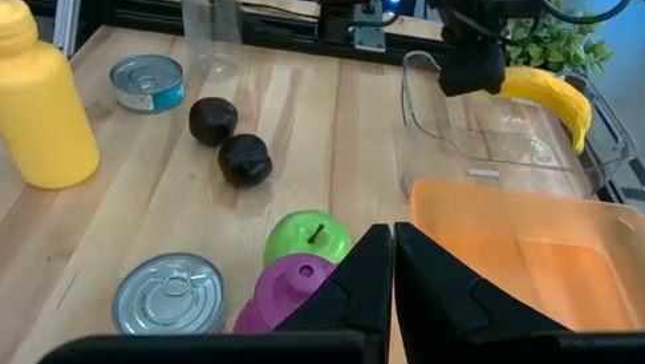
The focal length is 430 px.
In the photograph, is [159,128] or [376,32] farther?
[376,32]

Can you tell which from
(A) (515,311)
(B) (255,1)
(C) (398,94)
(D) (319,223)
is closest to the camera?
(A) (515,311)

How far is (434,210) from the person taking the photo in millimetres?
456

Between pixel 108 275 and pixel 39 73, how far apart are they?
0.183m

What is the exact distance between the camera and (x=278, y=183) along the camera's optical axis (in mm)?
499

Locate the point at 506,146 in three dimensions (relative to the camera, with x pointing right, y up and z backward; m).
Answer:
(0.260, 0.050, -0.587)

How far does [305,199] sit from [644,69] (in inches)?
120.75

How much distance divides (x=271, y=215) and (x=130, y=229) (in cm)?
13.7

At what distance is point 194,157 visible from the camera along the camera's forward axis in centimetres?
51.6

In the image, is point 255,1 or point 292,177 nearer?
point 292,177

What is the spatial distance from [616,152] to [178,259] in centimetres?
50.7

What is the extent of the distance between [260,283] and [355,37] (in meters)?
0.572

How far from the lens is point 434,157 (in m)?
0.556

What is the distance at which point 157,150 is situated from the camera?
1.697 ft

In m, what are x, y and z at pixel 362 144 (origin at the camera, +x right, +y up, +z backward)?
(0.054, 0.049, -0.560)

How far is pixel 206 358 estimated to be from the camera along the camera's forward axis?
3.5 cm

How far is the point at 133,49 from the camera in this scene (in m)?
0.653

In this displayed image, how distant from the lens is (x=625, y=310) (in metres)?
0.420

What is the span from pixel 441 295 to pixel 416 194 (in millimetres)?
372

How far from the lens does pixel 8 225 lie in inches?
17.00

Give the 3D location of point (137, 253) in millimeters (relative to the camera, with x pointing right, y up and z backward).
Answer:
(-173, -67, -423)

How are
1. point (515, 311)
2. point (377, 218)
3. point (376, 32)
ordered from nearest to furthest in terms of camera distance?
1. point (515, 311)
2. point (377, 218)
3. point (376, 32)

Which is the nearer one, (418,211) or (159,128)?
(418,211)
